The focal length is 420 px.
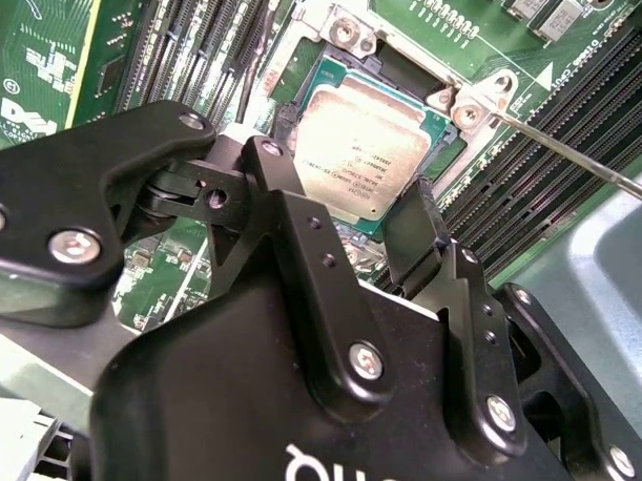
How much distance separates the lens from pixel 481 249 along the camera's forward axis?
0.167 metres

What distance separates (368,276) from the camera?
0.182 m

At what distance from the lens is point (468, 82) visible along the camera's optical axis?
0.421 feet

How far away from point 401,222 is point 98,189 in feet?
0.327

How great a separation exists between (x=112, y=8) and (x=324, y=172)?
76 millimetres

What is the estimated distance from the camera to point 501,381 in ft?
0.266

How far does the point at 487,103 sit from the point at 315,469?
116 mm

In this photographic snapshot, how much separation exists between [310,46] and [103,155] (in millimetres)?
74

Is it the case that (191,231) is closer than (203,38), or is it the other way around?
(203,38)

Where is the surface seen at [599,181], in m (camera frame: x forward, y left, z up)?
(0.146, -0.099, 0.021)

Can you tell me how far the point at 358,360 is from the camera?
0.066 m

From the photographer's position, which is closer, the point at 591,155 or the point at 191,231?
the point at 591,155

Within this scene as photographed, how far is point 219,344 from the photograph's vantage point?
6.5 centimetres

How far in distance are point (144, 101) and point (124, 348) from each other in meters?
0.100

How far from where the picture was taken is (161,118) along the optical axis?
0.334ft

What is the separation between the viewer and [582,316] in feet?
0.467

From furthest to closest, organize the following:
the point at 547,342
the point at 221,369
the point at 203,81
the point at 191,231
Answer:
the point at 191,231 → the point at 203,81 → the point at 547,342 → the point at 221,369

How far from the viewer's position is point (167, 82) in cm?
13.2

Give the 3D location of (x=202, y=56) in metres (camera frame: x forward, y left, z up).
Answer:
(0.128, 0.037, 0.057)

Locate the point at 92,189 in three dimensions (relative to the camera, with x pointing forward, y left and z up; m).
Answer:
(0.073, 0.040, 0.009)

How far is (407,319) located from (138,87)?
11.0cm

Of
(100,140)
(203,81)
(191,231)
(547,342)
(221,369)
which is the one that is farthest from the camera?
(191,231)

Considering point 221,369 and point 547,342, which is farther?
point 547,342
